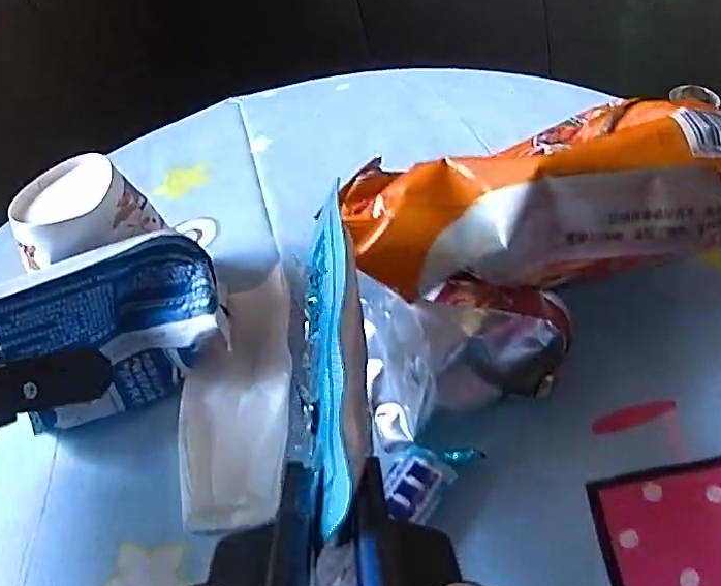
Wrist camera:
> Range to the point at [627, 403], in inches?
8.2 in, roughly.
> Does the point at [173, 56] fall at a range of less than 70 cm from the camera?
nope
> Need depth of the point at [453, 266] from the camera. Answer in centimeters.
Roughly 17.5 cm.
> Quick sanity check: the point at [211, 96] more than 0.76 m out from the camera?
yep
